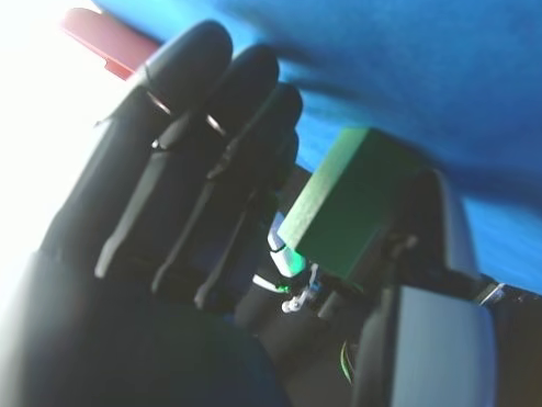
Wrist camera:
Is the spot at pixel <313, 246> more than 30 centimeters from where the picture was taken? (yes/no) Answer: No
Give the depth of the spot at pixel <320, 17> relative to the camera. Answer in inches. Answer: That's 3.1 inches.
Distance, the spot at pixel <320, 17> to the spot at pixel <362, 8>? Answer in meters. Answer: It's about 0.014 meters.
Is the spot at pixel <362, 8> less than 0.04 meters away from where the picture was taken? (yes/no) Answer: No
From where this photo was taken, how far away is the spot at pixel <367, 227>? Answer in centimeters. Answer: I'd say 13.4 centimeters.
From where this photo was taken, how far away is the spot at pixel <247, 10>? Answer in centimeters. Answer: Around 9.7 centimeters.
